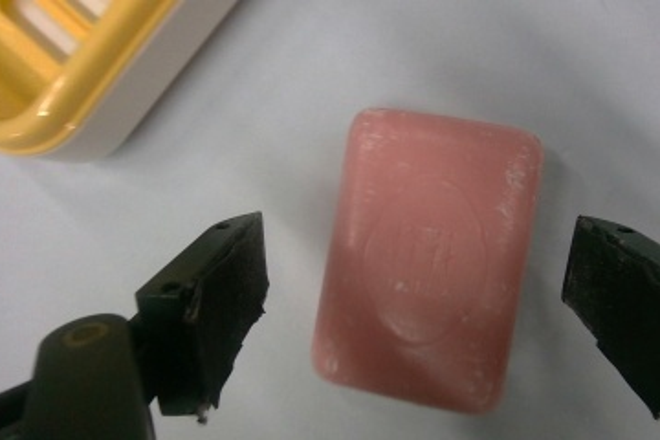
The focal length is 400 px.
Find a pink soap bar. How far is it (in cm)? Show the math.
Location: (431, 242)
Opposite edges: (402, 399), (451, 117)
Size in the image = √((451 - 402)² + (399 - 117)²) = 286 px
Actual size ≈ 7.5 cm
Depth = focal length × actual size / size in the image = 400 × 7.5 / 286 = 10.5 cm
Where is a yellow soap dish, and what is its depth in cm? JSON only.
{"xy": [88, 57], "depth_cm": 10.5}
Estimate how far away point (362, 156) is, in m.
0.106
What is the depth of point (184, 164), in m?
0.140
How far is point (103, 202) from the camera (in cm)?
14.3
